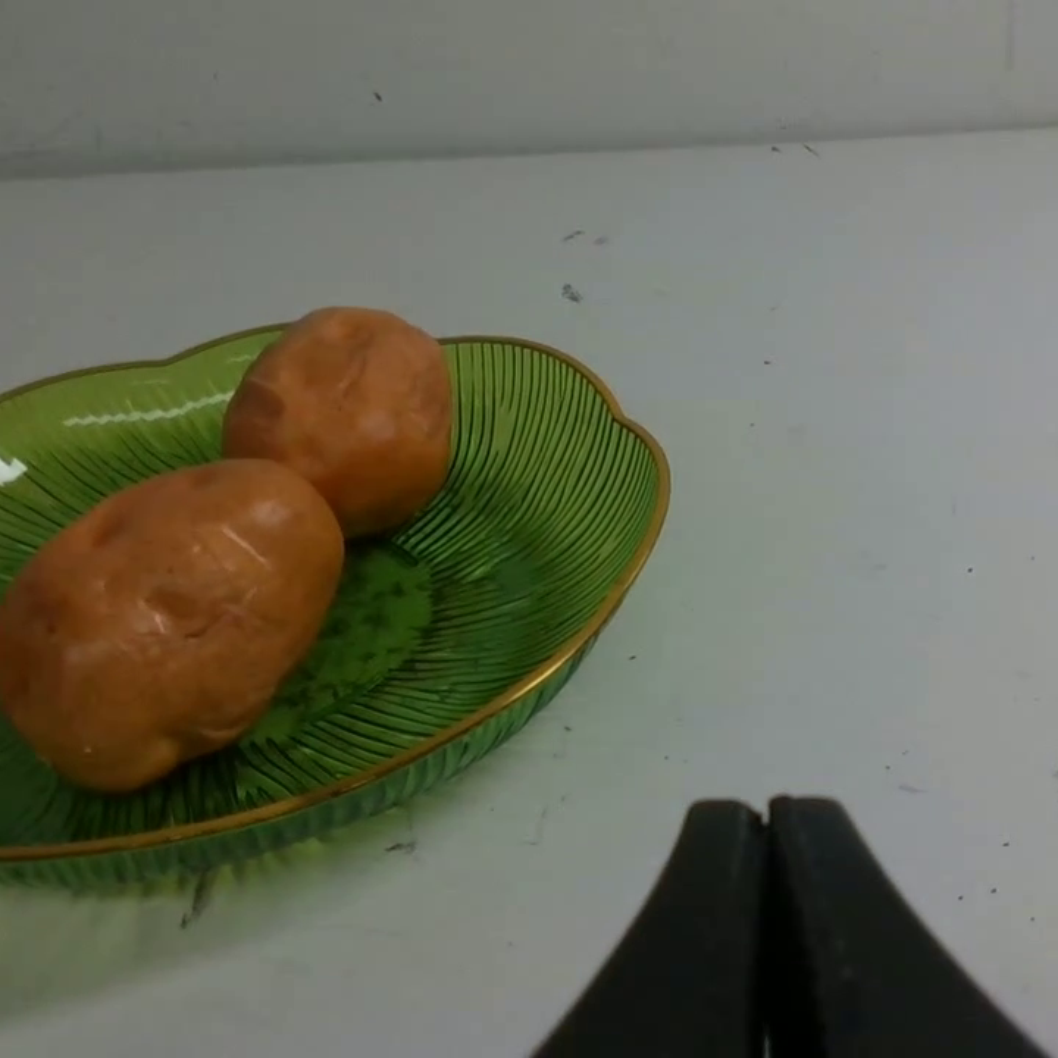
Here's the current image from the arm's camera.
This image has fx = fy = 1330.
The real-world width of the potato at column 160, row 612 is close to 0.088 metres.
